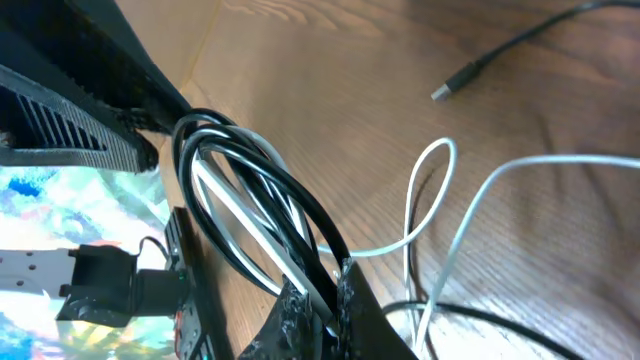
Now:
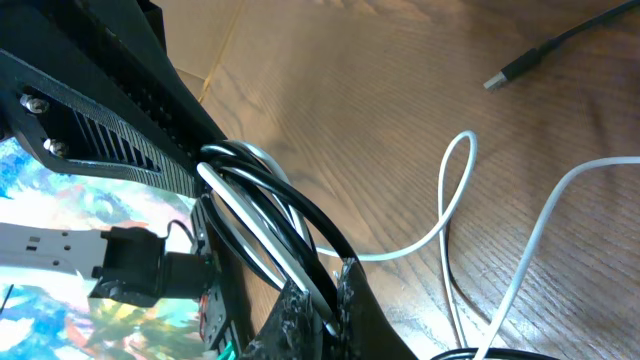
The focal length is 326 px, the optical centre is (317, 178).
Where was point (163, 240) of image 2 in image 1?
[135, 257]
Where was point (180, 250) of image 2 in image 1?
[153, 267]
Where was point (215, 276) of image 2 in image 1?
[190, 291]
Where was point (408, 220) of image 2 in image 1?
[370, 225]
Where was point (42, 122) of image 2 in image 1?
moved
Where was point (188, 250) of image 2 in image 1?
[162, 266]
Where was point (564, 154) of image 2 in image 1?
[502, 158]
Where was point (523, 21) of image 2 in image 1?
[464, 37]
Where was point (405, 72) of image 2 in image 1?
[364, 85]
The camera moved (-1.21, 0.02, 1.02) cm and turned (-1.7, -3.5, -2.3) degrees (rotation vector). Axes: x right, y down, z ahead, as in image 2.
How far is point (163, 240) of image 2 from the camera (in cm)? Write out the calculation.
Match in image 1: (135, 257)
Lens distortion: small
Without the rotation = (135, 257) rotated by (1.7, 3.5, 2.3) degrees = (159, 238)
Disparity in x = 159 - 163 = -4 px, too small to triangulate
Depth ~ 45.4 cm
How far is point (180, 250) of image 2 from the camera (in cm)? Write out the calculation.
Match in image 1: (153, 267)
Lens distortion: small
Without the rotation = (153, 267) rotated by (1.7, 3.5, 2.3) degrees = (175, 248)
Disparity in x = 175 - 180 = -5 px, too small to triangulate
Depth ~ 51.6 cm
